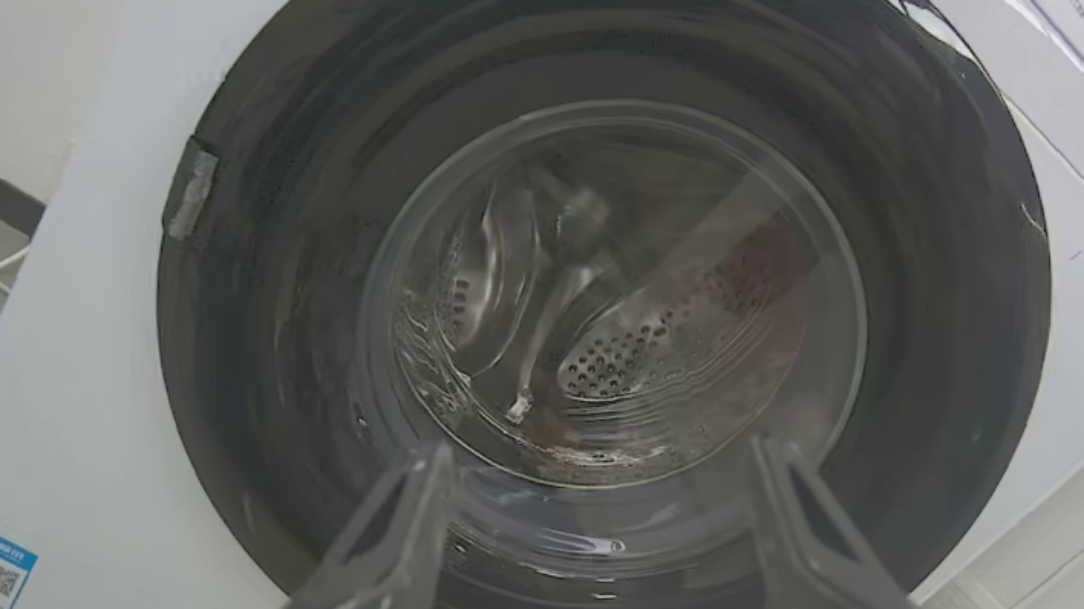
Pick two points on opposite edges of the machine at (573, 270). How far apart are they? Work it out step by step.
Physical size ≈ 63.3 cm
Edges: (104, 79), (1071, 474)
Apparent size = √((1071 - 104)² + (474 - 79)²) = 1045 px
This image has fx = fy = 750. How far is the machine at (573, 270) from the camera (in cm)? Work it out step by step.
Depth = focal length · physical size / apparent size = 750 · 63.3 / 1045 = 45.4 cm
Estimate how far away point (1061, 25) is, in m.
0.396
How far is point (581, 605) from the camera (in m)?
0.521
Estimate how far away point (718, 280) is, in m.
0.484
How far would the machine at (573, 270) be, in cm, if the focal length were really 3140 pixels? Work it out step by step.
Depth = focal length · physical size / apparent size = 3140 · 63.3 / 1045 = 190.2 cm
